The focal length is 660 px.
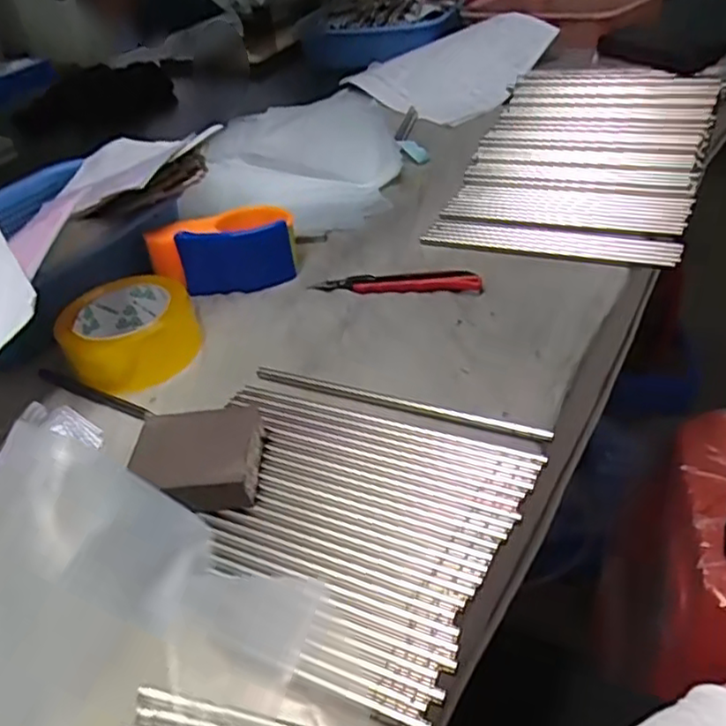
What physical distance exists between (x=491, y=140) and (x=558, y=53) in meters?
0.23

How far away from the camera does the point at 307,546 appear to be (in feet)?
1.27

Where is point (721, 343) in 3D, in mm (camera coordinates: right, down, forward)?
(752, -41, 1398)

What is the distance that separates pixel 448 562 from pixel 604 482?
2.454 ft

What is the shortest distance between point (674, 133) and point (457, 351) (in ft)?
1.34

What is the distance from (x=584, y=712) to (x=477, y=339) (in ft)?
0.94

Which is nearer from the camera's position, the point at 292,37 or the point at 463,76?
the point at 463,76

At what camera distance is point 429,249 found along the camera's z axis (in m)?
0.65

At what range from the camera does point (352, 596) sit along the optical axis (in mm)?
356

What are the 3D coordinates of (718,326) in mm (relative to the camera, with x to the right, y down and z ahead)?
(737, -75, 1382)

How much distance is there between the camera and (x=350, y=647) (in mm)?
333

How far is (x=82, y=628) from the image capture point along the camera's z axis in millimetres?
348

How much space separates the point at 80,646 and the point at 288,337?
11.05 inches

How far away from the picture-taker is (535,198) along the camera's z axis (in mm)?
691

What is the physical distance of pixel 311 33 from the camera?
1106 mm

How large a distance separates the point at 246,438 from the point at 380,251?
0.934 ft

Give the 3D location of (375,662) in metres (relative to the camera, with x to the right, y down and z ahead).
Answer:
(0.006, 0.147, 0.325)

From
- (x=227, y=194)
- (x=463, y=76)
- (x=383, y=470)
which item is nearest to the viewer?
(x=383, y=470)

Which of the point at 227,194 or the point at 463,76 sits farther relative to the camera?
the point at 463,76

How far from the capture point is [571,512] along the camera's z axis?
3.337 feet

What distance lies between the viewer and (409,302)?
576mm

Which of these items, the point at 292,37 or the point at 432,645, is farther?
the point at 292,37

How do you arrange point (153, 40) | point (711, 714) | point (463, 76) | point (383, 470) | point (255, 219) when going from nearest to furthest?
point (711, 714), point (383, 470), point (255, 219), point (463, 76), point (153, 40)
